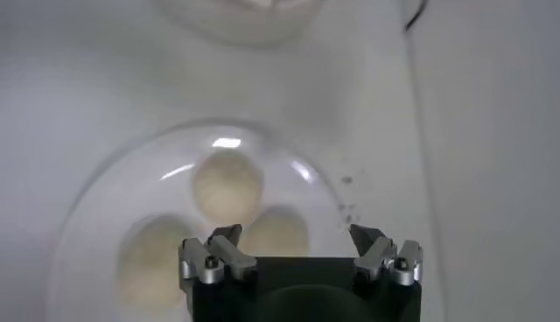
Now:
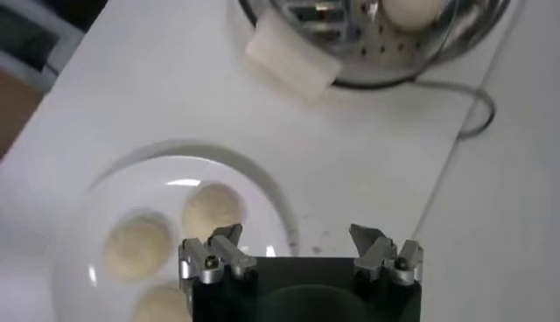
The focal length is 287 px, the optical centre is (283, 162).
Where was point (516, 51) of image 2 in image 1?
out of view
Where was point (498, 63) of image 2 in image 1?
out of view
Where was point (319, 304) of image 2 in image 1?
on the gripper
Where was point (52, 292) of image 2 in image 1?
out of view
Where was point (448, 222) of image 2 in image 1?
[462, 110]
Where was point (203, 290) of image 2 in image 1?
on the gripper
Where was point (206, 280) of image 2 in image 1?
on the gripper
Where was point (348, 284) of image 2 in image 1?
on the gripper
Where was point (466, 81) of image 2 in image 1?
out of view
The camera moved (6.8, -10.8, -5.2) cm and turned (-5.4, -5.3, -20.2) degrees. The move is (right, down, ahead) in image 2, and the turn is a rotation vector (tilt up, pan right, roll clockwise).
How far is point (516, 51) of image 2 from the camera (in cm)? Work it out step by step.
In image 1: out of view, so can't triangulate
Depth ~ 49.3 cm
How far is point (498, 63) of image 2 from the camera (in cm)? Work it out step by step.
In image 1: out of view, so can't triangulate
Depth ~ 49.1 cm
